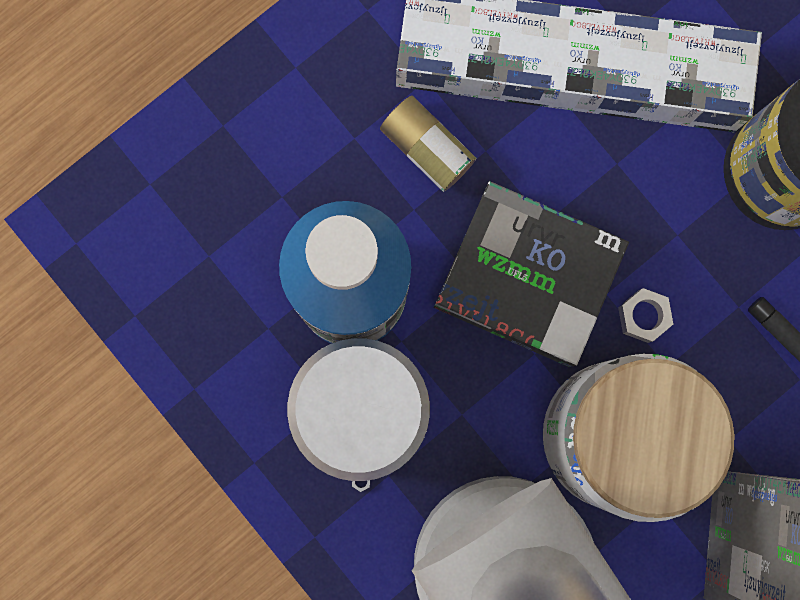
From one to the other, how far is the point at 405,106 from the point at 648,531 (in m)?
0.27

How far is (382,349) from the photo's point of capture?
24.10 inches

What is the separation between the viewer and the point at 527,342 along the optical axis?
70.6 cm

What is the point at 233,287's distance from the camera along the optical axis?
2.413 feet

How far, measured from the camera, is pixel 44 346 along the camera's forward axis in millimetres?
1462

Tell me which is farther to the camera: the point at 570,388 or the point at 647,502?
the point at 570,388

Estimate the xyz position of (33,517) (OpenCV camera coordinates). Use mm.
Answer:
(-400, 237, 1445)

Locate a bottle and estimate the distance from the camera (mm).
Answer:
(346, 271), 551 mm

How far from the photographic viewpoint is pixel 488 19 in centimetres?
71.2

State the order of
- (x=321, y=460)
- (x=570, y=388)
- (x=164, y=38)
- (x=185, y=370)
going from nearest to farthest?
1. (x=321, y=460)
2. (x=570, y=388)
3. (x=185, y=370)
4. (x=164, y=38)

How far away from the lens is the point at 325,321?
1.965 feet

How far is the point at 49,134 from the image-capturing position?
4.866 feet

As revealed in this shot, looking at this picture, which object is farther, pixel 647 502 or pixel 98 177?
pixel 98 177

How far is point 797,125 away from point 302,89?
274 millimetres

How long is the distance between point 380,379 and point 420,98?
204mm

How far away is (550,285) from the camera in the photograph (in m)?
0.71

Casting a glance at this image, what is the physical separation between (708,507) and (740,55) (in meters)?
0.25

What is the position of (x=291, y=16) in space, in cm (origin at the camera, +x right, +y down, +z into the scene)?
(-6.1, -16.1, 75.0)

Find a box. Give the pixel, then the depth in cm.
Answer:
[531, 275], 70.9 cm
